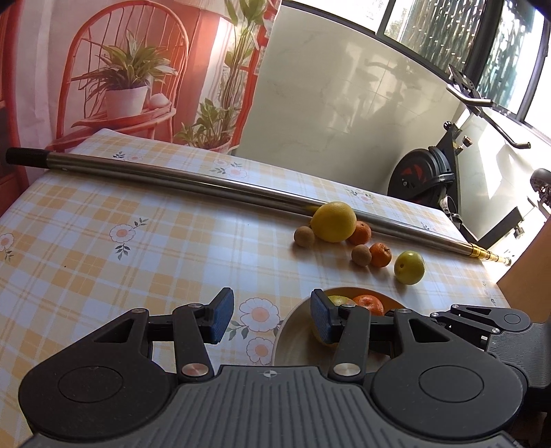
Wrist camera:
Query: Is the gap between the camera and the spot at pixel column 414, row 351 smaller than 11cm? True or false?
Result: True.
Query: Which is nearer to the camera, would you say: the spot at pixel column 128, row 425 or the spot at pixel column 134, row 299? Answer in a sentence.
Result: Between the spot at pixel column 128, row 425 and the spot at pixel column 134, row 299, the one closer to the camera is the spot at pixel column 128, row 425.
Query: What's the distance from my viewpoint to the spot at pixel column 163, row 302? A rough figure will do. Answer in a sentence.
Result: The spot at pixel column 163, row 302 sits 22cm from the camera.
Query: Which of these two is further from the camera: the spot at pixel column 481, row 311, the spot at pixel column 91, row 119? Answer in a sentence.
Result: In this photo, of the spot at pixel column 481, row 311 and the spot at pixel column 91, row 119, the more distant one is the spot at pixel column 91, row 119.
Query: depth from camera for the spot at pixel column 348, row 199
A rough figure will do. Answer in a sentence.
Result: The camera sees the spot at pixel column 348, row 199 at a depth of 49cm.
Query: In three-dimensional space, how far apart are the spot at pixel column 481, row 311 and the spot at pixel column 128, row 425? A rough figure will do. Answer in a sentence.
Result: From the spot at pixel column 481, row 311 to the spot at pixel column 128, row 425 it is 27cm.
